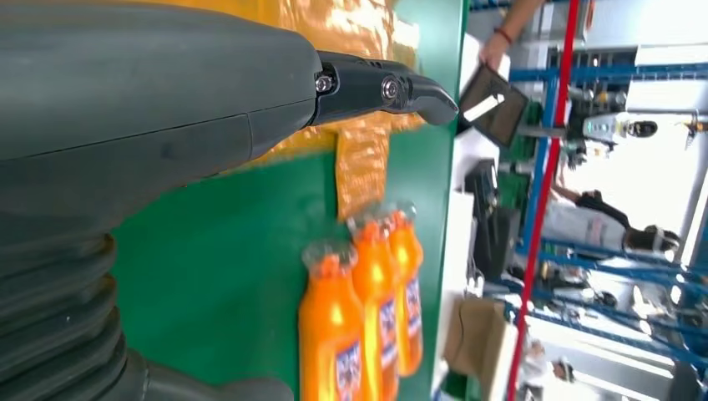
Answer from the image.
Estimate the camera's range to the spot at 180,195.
27.8cm
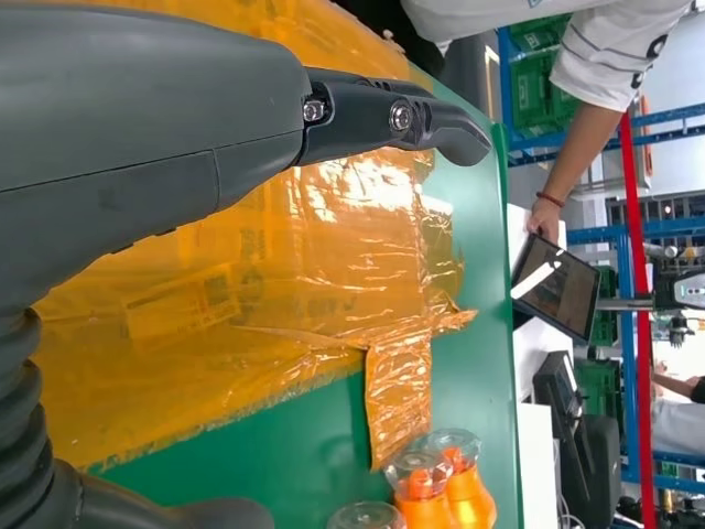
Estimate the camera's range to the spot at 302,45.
37.2cm
